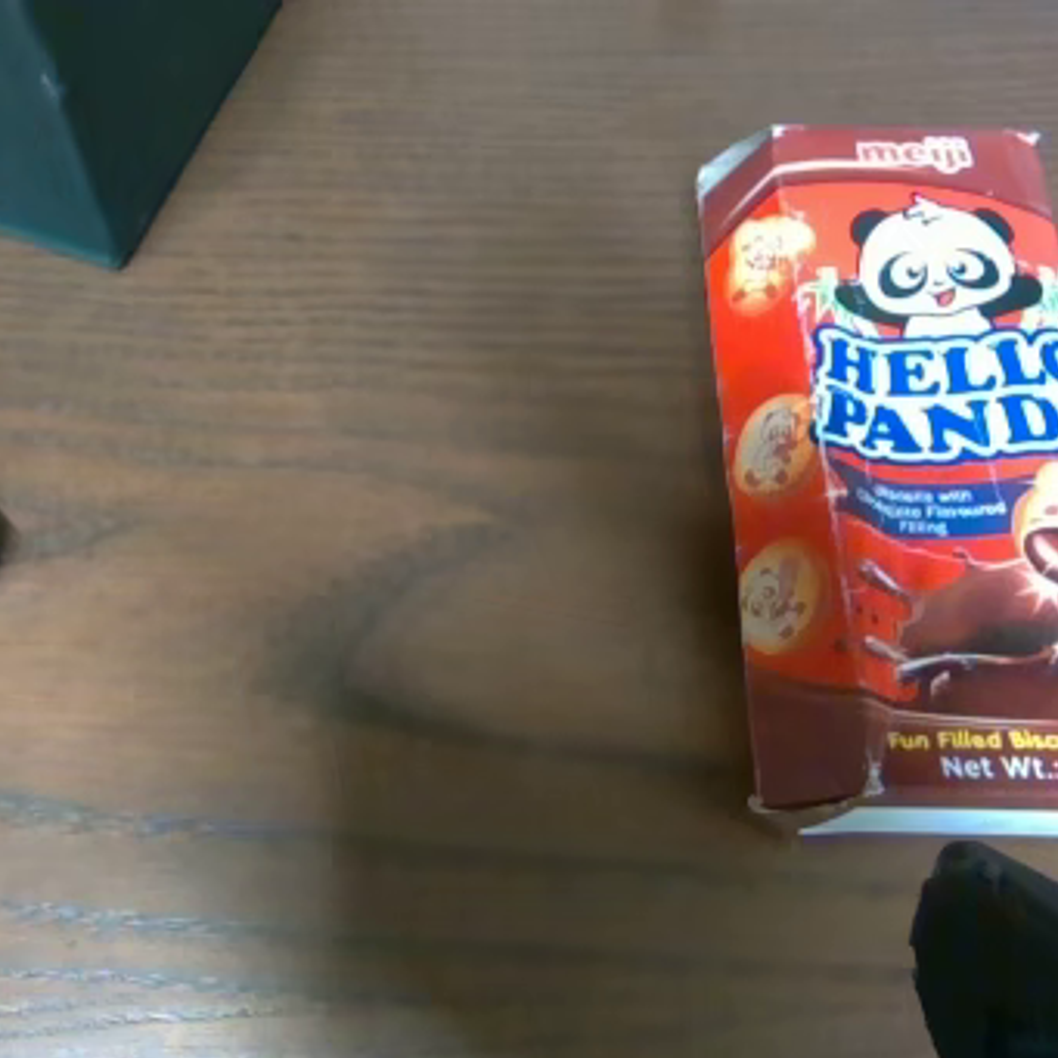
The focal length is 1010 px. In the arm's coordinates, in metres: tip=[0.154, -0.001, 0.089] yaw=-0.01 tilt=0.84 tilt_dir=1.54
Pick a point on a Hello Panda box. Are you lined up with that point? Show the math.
Hello Panda box: at (966, 708)
Where the gripper would land if lowered vertically: (408, 957)
Error right in the picture ≈ 0.092 m
Error up in the picture ≈ 0.038 m
Picture right, in the arm's axes = (cos(yaw), sin(yaw)) = (cos(-0.01), sin(-0.01)) = (1.000, -0.010)
Picture up, in the arm's axes = (-sin(yaw), cos(yaw)) = (0.010, 1.000)
Move = error right × picture right + error up × picture up = 0.092 × (1.000, -0.010) + 0.038 × (0.010, 1.000) = (0.092, 0.037) m
Target = tip + move = (0.154, -0.001) + (0.092, 0.037) = (0.246, 0.036) m
Distance to move = √(0.092² + 0.037²) = 0.099 m
Lined up (within 0.02 m)? 0.099 ≥ 0.02, so no
